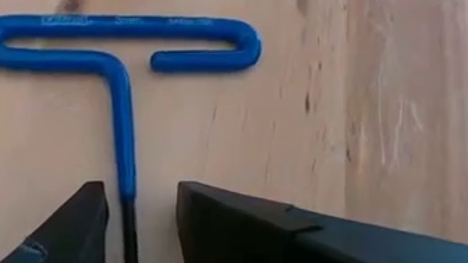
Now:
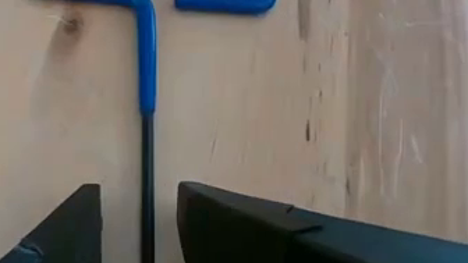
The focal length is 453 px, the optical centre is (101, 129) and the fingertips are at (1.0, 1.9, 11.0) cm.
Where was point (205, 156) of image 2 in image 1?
[205, 125]
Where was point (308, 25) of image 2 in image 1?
[306, 1]
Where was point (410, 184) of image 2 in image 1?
[411, 149]
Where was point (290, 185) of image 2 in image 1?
[290, 153]
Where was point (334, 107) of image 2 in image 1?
[334, 78]
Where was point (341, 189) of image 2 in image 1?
[342, 156]
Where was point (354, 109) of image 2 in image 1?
[354, 79]
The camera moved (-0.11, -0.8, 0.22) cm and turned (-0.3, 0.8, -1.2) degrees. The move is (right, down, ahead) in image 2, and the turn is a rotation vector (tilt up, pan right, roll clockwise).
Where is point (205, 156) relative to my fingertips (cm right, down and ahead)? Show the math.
Match in image 1: (205, 125)
Lens distortion: small
Without the rotation = (205, 125) rotated by (0.3, -0.8, 1.2) degrees = (198, 125)
Shift in y = 125 − 156 = -31 px
Pixels from centre = 125 − 129 = -4 px
Depth = (focal length × move down − pixels from centre × move ahead) / shift = (453 × (-0.8) − (-4) × 0.22) / (-31) = (-362.4 − (-0.88)) / (-31) = -361.52 / (-31) = 11.7 cm
Right of the camera = (x − centre x) × depth / focal length = (205 − 101) × 11.7 / 453 = 2.7 cm
Down from the camera = (y − centre y) × depth / focal length = (156 − 129) × 11.7 / 453 = 0.7 cm
Offset = (right, down, depth) − fingertips = (2.7, 0.7, 11.7) − (1.0, 1.9, 11.0) = (1.7, -1.2, 0.7) cm
Would the fingertips close on that exact spot? maybe
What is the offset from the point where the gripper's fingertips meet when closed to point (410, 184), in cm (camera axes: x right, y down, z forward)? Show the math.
Match in image 1: (411, 149)
Lens distortion: small
Without the rotation = (411, 149) rotated by (0.3, -0.8, 1.2) degrees = (401, 153)
Shift in y = 153 − 184 = -31 px
Pixels from centre = 153 − 129 = 24 px
Depth = (focal length × move down − pixels from centre × move ahead) / shift = (453 × (-0.8) − 24 × 0.22) / (-31) = (-362.4 − 5.28) / (-31) = -367.68 / (-31) = 11.9 cm
Right of the camera ≈ 8.3 cm
Down from the camera ≈ 1.4 cm
Offset = (right, down, depth) − fingertips = (8.3, 1.4, 11.9) − (1.0, 1.9, 11.0) = (7.3, -0.5, 0.9) cm
Would the fingertips close on that exact spot? no
